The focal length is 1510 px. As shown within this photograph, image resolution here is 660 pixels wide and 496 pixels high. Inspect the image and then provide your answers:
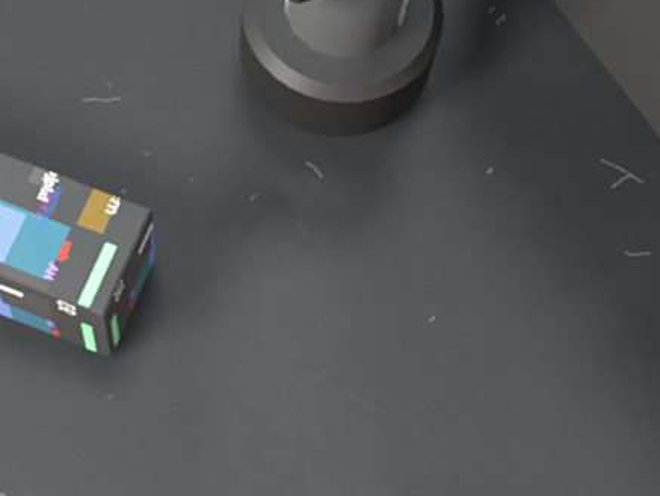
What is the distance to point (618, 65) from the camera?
54.7cm

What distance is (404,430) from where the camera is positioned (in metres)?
0.50

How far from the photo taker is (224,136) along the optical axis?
533 mm

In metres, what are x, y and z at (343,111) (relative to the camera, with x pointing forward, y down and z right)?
(0.513, -0.046, 0.005)

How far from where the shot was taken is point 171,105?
21.08 inches

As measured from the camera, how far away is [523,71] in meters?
0.55

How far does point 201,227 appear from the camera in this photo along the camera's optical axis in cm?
51.9

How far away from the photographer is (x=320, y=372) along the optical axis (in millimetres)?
504

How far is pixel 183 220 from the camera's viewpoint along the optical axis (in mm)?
520

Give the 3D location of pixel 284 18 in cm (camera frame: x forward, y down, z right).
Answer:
(51.2, -7.8, -1.5)

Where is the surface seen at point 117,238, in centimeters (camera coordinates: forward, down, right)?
(46.8, -0.3, -6.6)

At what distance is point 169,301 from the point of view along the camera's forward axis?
50.9 cm
